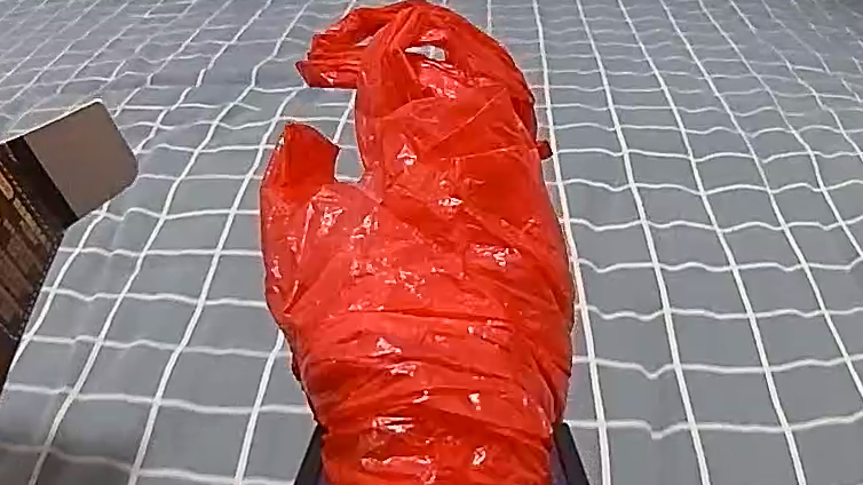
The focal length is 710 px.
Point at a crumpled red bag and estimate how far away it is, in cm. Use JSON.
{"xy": [432, 355], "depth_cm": 10.7}
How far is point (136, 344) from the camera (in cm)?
33.0
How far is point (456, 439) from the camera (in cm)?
10.1
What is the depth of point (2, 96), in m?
0.570
